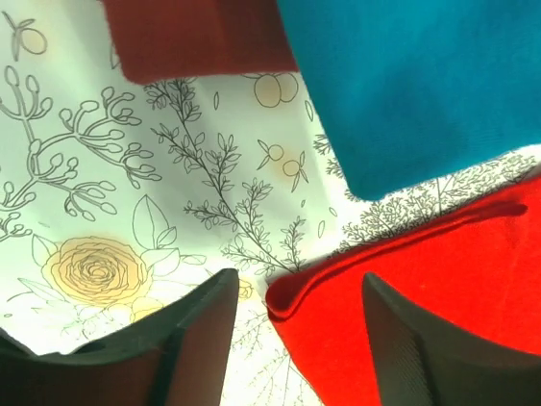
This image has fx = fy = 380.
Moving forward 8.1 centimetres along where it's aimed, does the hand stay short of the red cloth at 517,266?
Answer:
No
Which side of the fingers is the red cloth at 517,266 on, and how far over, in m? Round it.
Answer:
Right: 0.12 metres
